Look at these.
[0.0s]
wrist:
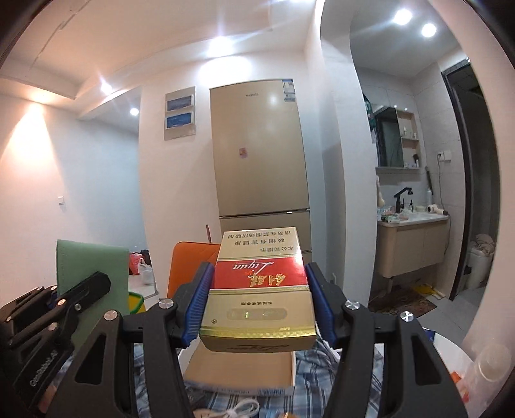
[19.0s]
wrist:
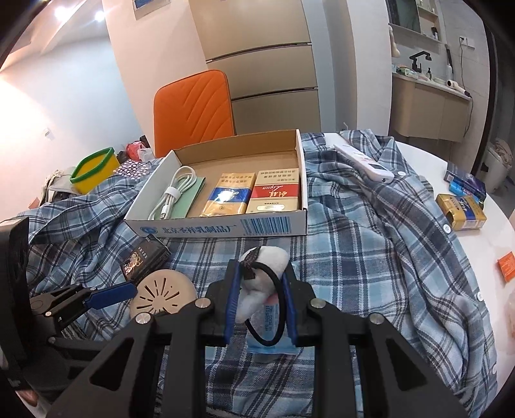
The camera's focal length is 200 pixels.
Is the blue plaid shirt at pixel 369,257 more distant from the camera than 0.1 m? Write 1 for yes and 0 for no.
1
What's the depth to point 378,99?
0.84 m.
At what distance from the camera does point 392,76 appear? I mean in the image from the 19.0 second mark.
0.77 m.
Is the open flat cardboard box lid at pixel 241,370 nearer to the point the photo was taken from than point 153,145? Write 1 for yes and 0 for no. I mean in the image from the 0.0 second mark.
1
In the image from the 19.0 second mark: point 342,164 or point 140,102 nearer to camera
Point 342,164.
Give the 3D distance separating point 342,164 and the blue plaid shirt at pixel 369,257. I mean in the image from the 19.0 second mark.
0.14 m.
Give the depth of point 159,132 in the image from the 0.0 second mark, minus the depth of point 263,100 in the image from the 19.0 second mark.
0.71 m.
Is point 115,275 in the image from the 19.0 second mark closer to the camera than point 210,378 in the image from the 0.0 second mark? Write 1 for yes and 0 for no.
1
